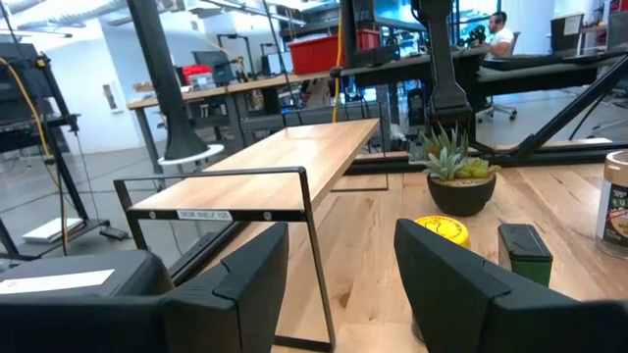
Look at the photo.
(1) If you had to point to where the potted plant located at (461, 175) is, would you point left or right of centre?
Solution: right
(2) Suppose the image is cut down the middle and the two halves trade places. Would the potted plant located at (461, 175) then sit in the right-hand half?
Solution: no
